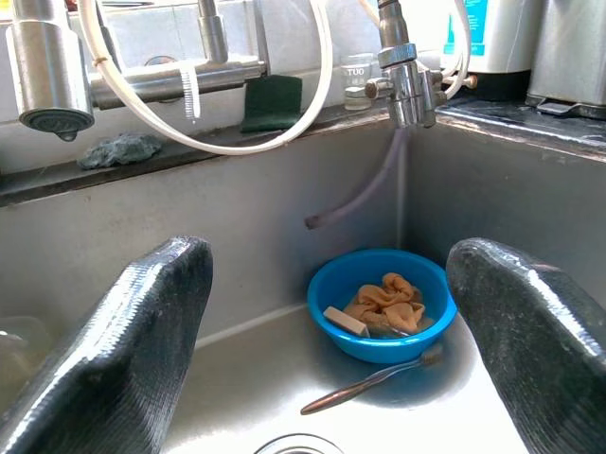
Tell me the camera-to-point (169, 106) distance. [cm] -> 37.9 cm
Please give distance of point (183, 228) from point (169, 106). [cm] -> 12.5 cm
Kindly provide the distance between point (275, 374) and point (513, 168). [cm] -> 31.9 cm
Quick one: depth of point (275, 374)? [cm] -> 41.6 cm
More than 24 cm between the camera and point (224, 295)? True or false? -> true
